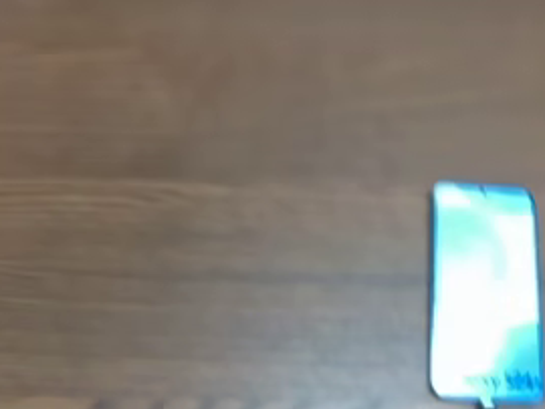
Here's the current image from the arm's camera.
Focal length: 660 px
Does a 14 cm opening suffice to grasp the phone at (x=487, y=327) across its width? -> yes
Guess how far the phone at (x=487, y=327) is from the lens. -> 0.448 m
